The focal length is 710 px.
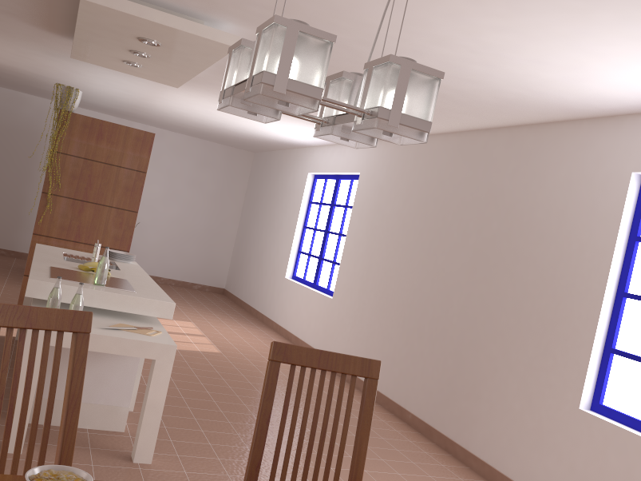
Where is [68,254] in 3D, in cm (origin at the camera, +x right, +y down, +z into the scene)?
(-201, 11, 569)

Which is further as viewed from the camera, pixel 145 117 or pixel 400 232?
pixel 145 117

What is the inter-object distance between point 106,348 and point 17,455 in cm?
192

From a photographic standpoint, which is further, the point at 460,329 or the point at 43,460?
the point at 460,329

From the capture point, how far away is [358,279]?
7354 millimetres

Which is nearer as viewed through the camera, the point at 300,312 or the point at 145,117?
the point at 300,312

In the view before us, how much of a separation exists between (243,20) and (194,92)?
10.3ft

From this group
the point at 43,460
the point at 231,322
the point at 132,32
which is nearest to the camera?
the point at 43,460

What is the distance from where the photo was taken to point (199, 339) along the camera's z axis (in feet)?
25.0

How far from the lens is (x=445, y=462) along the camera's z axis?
4996 mm

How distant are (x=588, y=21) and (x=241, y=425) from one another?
131 inches

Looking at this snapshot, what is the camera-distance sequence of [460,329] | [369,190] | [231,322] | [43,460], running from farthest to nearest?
[231,322], [369,190], [460,329], [43,460]

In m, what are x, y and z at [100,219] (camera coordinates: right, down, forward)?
(-2.13, -0.21, 6.93)

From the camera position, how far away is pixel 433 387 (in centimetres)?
564

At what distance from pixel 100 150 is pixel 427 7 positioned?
450 cm

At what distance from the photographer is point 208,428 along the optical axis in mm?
4599

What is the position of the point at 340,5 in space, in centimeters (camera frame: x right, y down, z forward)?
(10, -115, 345)

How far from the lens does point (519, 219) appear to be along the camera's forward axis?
16.6 ft

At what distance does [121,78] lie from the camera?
732 centimetres

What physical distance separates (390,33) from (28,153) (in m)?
8.75

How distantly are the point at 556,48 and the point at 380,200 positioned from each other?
3945mm

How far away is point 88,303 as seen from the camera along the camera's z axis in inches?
160

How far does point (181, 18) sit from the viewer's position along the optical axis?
13.4 feet
